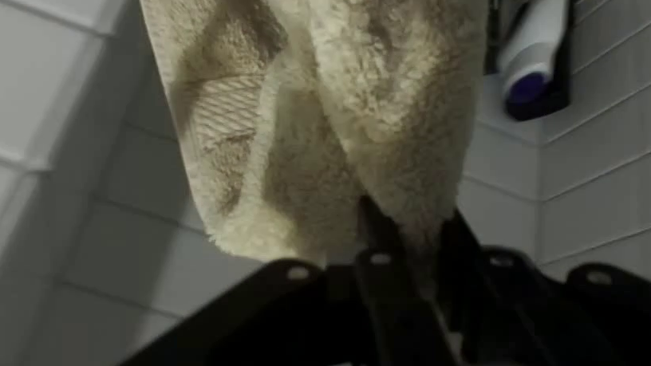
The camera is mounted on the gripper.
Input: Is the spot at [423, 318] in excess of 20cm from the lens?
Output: no
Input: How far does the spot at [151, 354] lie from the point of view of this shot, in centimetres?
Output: 9.4
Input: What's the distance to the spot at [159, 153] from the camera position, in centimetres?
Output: 51.5
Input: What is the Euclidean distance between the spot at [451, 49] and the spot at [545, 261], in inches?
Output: 21.1
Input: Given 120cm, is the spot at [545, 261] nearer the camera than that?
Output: yes
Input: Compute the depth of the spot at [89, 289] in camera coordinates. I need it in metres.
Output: 0.452
